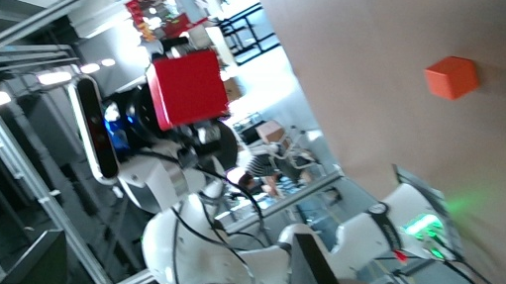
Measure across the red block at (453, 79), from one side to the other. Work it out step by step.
Real size ≈ 6.7 cm
Edge pixels: (443, 59), (461, 95)
Size in pixels = √((461 − 443)² + (95 − 59)²) = 40 px
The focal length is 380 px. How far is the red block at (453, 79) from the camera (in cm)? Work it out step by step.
Depth = focal length × real size ÷ size in pixels = 380 × 6.7 ÷ 40 = 63.6 cm
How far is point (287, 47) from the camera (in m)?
1.541
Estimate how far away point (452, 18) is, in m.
0.594
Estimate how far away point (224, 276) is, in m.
0.636
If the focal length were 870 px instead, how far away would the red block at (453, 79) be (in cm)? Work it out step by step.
Depth = focal length × real size ÷ size in pixels = 870 × 6.7 ÷ 40 = 145.7 cm
